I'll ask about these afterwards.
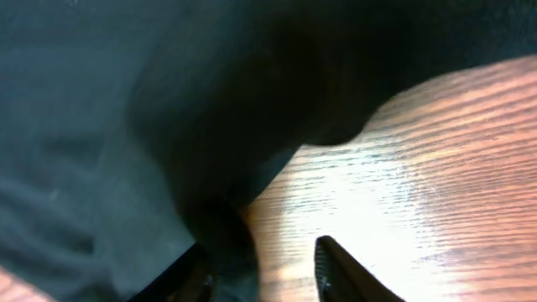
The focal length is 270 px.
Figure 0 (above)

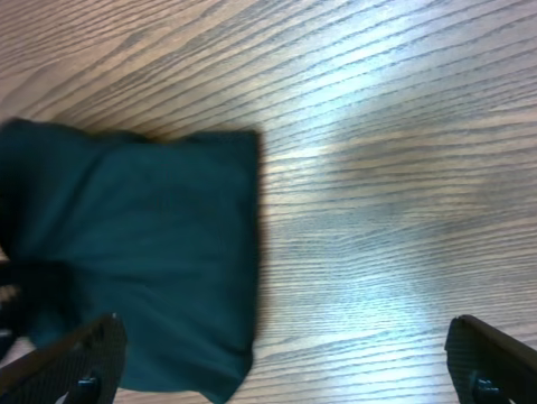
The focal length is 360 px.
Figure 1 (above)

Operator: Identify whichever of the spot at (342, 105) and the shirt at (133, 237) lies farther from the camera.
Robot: the shirt at (133, 237)
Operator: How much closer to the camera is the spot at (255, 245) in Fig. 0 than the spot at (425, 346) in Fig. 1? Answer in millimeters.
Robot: 138 mm
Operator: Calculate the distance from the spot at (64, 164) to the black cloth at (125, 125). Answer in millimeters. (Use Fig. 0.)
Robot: 56 mm
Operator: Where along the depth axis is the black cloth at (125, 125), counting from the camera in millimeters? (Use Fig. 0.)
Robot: 142 mm
